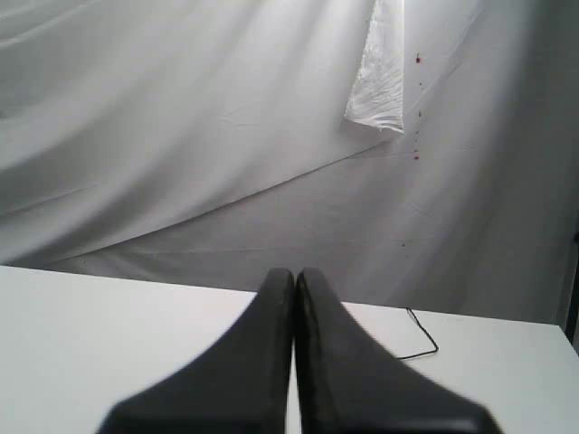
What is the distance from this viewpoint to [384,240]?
124.8cm

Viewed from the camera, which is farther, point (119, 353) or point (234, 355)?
point (119, 353)

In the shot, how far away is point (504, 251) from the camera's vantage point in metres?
1.207

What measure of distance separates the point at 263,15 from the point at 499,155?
0.688 metres

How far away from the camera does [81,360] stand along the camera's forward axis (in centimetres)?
59.5

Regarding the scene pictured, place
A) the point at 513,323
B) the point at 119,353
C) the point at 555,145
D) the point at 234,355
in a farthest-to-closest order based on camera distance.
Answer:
the point at 555,145 > the point at 513,323 > the point at 119,353 > the point at 234,355

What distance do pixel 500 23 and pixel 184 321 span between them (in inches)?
37.70

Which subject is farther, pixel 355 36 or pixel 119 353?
pixel 355 36

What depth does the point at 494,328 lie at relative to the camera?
66.6 cm

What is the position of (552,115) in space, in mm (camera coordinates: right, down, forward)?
(640, -203, 1096)

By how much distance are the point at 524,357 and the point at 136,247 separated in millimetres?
1101

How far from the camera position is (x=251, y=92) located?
3.849 feet

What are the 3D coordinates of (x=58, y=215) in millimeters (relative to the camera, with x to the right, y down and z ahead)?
(-695, 51, 1354)

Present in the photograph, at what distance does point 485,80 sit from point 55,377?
1.063 metres

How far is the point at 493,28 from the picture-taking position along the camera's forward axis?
1054 mm

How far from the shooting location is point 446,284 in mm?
1257

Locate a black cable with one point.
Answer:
[429,337]

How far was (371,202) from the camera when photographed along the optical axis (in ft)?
4.011
